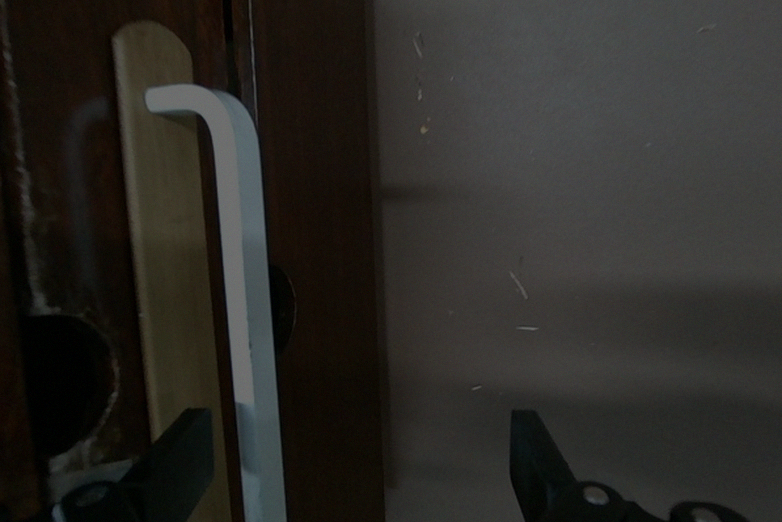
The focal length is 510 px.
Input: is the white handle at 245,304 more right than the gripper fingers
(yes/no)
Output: No.
